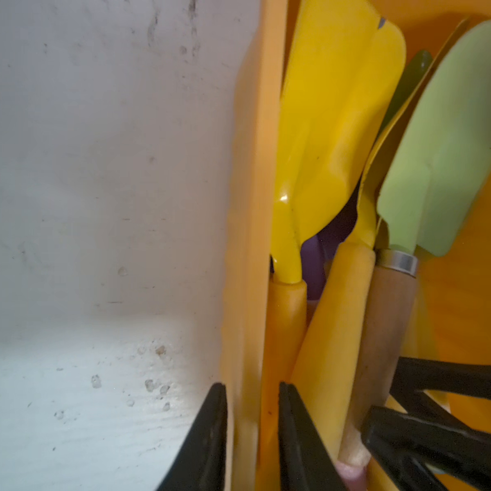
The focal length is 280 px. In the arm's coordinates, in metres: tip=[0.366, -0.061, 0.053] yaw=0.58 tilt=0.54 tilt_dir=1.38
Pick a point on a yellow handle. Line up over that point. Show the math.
Yellow handle: at (322, 377)
Going straight down, the gripper lands at: (223, 342)
Offset right in the image ≈ 0.034 m
Offset up in the image ≈ -0.006 m
Image right, in the arm's axes = (cos(yaw), sin(yaw)) = (cos(0.58), sin(0.58)) = (0.836, 0.548)
Image up, in the arm's axes = (-sin(yaw), cos(yaw)) = (-0.548, 0.836)
Move = offset right × image right + offset up × image up = 0.034 × (0.836, 0.548) + (-0.006) × (-0.548, 0.836) = (0.032, 0.014) m
Goal = tip + move = (0.366, -0.061) + (0.032, 0.014) = (0.398, -0.047) m
Length of the move = √(0.032² + 0.014²) = 0.035 m
Lined up before the move (within 0.02 m)? 0.035 ≥ 0.02, so no
